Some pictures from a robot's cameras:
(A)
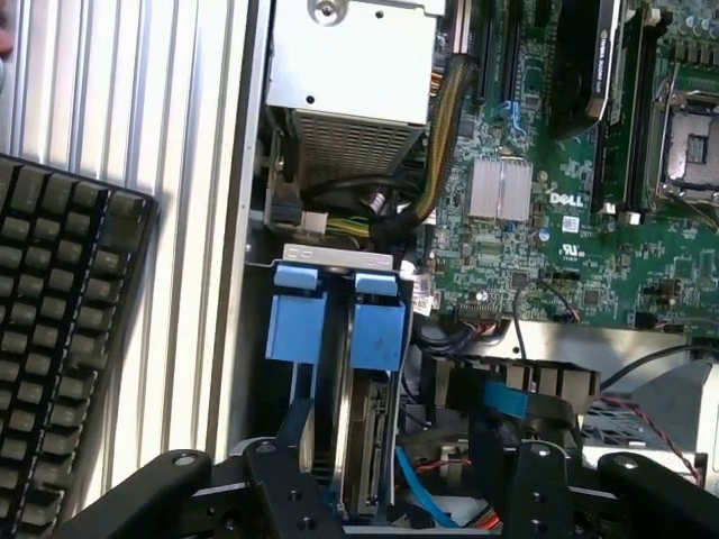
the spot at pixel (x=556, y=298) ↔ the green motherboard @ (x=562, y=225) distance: 5.5 cm.
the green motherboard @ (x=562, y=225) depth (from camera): 33.2 cm.
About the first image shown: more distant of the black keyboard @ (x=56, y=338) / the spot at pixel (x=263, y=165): The black keyboard @ (x=56, y=338).
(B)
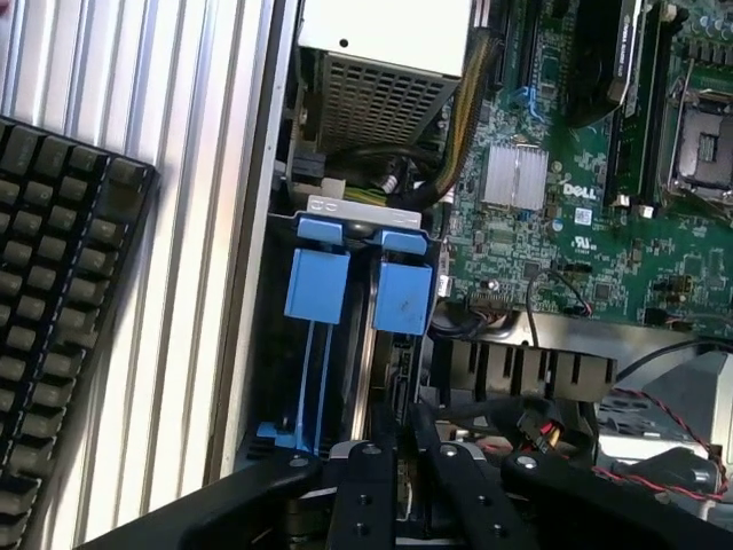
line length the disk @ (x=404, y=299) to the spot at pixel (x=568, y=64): 26.3 cm.
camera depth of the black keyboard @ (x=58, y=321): 27.7 cm.
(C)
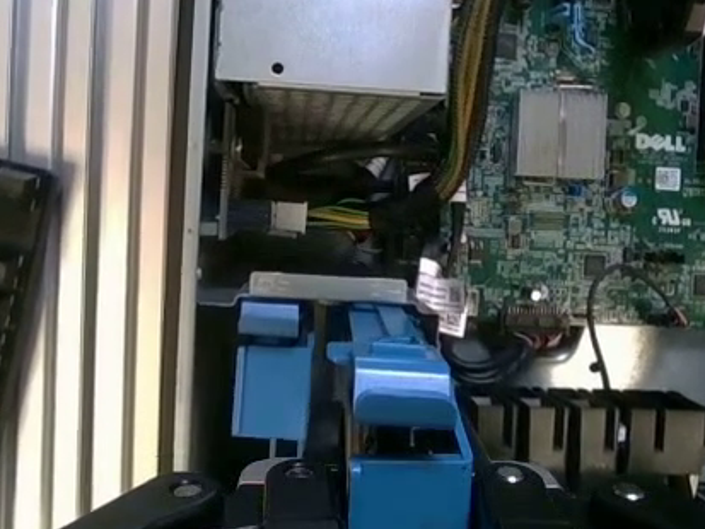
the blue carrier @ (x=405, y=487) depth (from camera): 11.4 cm.
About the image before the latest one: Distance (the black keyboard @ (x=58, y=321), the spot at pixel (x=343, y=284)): 21.1 cm.
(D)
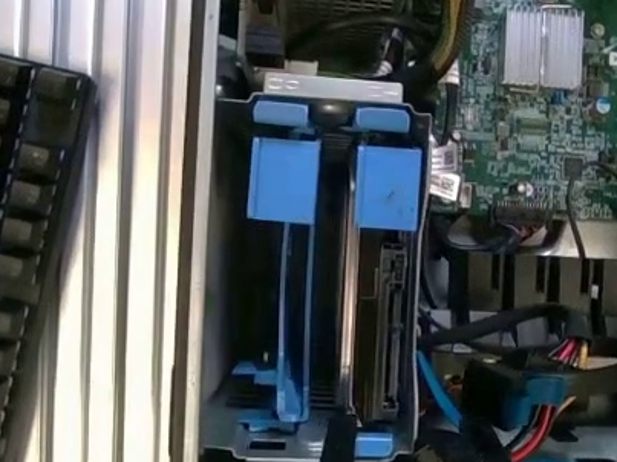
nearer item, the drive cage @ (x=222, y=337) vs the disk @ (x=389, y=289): The disk.
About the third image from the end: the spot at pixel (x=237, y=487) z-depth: 9.1 cm.
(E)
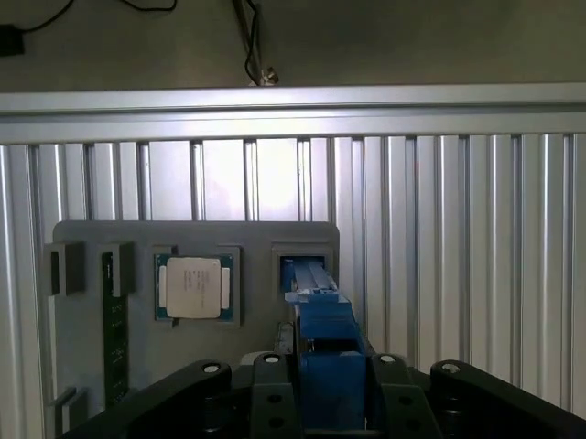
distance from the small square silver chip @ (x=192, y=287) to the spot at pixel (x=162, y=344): 5.5 cm.
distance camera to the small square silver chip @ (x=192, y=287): 24.7 cm.
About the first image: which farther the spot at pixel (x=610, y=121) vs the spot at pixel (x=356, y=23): The spot at pixel (x=610, y=121).
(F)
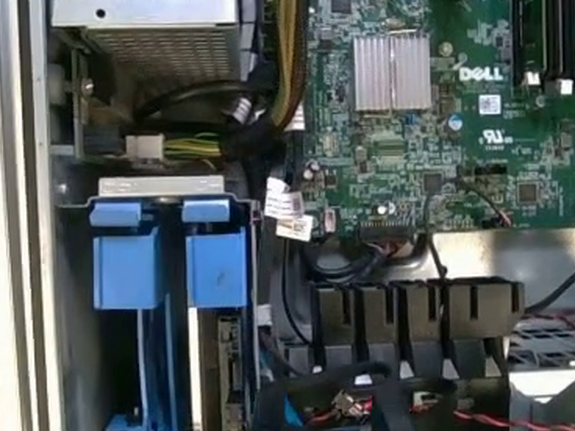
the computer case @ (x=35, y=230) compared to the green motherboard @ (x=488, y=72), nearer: The computer case.
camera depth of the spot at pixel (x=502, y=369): 29.0 cm.
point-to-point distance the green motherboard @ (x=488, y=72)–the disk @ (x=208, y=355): 24.6 cm.
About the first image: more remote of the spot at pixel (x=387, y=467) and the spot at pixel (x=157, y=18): The spot at pixel (x=157, y=18).
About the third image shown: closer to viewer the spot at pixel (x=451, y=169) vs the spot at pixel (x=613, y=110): The spot at pixel (x=451, y=169).
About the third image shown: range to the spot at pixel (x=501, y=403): 27.0 cm.
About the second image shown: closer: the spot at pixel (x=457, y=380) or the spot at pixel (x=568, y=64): The spot at pixel (x=457, y=380).
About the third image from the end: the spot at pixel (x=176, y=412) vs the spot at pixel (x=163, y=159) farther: The spot at pixel (x=163, y=159).
